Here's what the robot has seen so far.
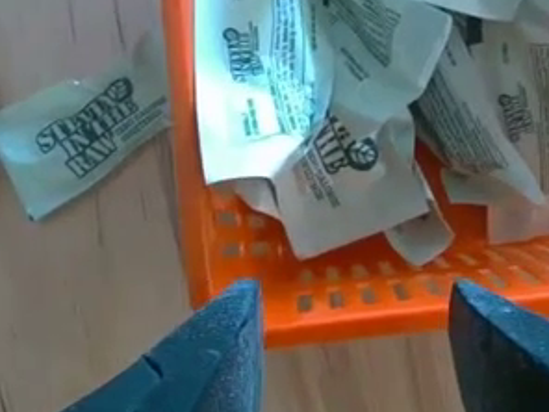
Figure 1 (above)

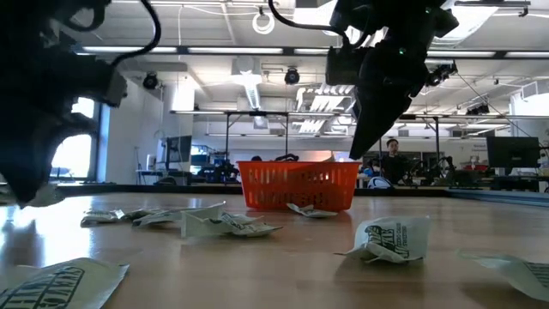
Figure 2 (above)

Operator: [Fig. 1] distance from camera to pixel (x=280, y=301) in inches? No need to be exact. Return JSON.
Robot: {"answer_in": 5}
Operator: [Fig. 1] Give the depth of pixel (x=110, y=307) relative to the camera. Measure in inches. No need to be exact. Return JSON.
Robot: {"answer_in": 7}
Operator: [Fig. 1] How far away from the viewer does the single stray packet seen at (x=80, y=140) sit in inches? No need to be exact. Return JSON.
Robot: {"answer_in": 7}
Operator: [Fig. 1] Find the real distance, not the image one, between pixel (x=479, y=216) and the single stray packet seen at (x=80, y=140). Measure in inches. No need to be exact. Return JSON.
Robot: {"answer_in": 5}
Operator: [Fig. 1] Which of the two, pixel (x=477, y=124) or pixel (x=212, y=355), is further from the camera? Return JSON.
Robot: {"answer": "pixel (x=477, y=124)"}
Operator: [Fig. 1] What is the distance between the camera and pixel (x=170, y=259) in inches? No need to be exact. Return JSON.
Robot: {"answer_in": 7}
